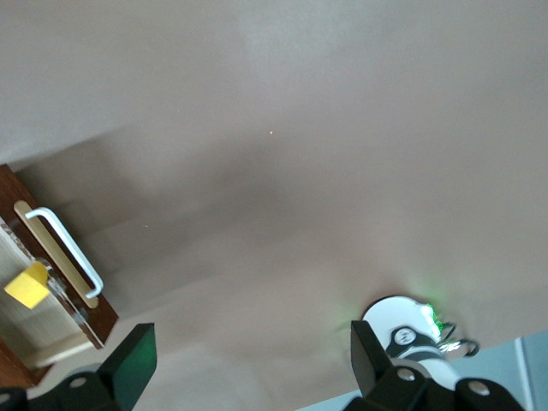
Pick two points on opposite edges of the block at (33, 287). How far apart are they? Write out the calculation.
Actual span ~ 5.3 cm
Opposite edges: (20, 273), (43, 299)
Apparent span = sqrt((43 - 20)**2 + (299 - 273)**2) = 35 px
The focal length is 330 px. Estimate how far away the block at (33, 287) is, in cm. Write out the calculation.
Distance from the camera = focal length * actual span / apparent span = 330 * 5.3 / 35 = 50.0 cm
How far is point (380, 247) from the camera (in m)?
0.721
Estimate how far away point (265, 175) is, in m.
0.652
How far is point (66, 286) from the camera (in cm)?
52.2
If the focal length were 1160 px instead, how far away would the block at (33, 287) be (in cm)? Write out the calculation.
Distance from the camera = focal length * actual span / apparent span = 1160 * 5.3 / 35 = 175.7 cm
